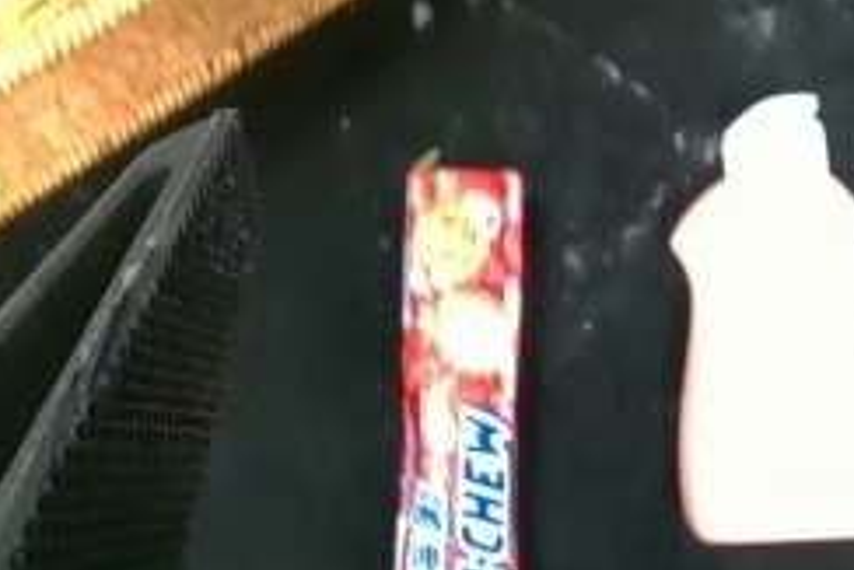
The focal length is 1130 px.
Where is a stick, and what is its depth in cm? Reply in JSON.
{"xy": [470, 431], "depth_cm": 27.3}
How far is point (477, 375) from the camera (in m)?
0.278
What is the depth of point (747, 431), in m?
0.275
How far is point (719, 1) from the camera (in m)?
0.341
